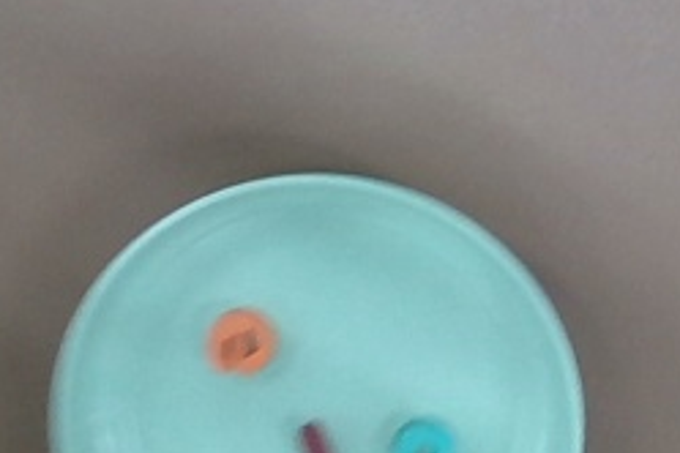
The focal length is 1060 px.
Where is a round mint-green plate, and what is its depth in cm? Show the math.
Position in the image: (408, 317)
Edges: (50, 425), (583, 425)
Apparent span = 583 − 50 = 533 px
Physical span ≈ 19.9 cm
Depth = focal length × physical span ÷ apparent span = 1060 × 19.9 ÷ 533 = 39.6 cm
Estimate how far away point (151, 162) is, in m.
0.409
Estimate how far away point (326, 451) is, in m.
0.415
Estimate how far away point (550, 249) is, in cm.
40.9
